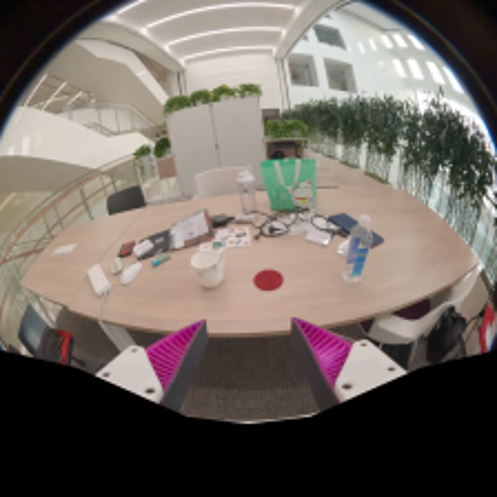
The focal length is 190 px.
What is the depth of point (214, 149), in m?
2.808
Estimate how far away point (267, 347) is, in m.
1.151
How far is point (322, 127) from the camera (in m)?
3.502
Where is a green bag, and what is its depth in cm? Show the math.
Location: (287, 185)
Endpoints: (266, 186), (313, 182)
Apparent size = sqrt((313 - 266)^2 + (186 - 182)^2) = 47 px
Actual size: about 23.0 cm
Distance = focal length * actual size / apparent size = 190 * 23.0 / 47 = 93.0 cm
